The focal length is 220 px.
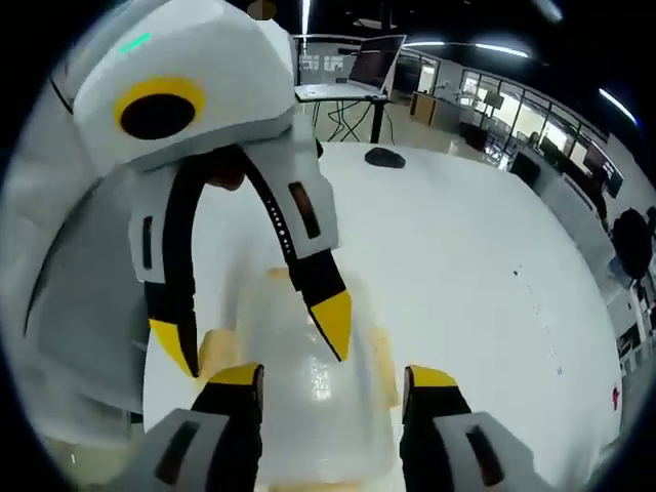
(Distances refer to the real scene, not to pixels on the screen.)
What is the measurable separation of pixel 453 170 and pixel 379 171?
10.26 inches

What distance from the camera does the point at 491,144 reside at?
9.917ft

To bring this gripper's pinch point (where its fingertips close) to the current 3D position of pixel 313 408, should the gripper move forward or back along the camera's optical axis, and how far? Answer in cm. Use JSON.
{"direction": "forward", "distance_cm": 4.5}

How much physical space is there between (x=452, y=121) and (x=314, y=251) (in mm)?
4966

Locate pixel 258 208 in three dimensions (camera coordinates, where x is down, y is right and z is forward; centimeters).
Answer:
(-9.0, -12.1, 35.2)

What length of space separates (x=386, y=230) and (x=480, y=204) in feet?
0.973

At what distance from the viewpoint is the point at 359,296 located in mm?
254

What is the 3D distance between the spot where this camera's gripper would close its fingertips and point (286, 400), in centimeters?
10.9

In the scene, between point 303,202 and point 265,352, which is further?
point 265,352

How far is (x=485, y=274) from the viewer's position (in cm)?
28.3

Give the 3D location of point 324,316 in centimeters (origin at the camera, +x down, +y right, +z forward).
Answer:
(2.9, -0.2, 11.0)

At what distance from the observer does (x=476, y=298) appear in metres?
0.255

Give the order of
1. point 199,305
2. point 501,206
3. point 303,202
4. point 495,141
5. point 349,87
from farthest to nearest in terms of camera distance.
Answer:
1. point 495,141
2. point 349,87
3. point 501,206
4. point 199,305
5. point 303,202

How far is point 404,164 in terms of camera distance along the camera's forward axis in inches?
18.70

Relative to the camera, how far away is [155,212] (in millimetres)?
79

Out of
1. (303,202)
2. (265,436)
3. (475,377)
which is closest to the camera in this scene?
(303,202)

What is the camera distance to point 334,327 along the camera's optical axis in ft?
0.374

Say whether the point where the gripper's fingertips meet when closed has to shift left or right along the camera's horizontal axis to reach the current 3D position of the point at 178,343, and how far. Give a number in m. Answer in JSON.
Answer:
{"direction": "left", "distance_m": 0.100}

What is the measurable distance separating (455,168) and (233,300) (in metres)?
0.661

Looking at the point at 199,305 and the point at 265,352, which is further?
the point at 199,305

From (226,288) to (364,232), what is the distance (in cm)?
21.4

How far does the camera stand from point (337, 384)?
0.189 m

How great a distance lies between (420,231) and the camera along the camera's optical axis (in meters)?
0.334

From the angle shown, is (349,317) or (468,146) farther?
(468,146)

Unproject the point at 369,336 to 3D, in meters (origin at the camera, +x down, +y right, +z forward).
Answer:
(0.083, 0.044, 0.223)

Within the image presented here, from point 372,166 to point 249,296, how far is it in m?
0.399

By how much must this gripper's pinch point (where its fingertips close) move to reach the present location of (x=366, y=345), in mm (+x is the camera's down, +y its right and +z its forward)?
(36, 29, 89)
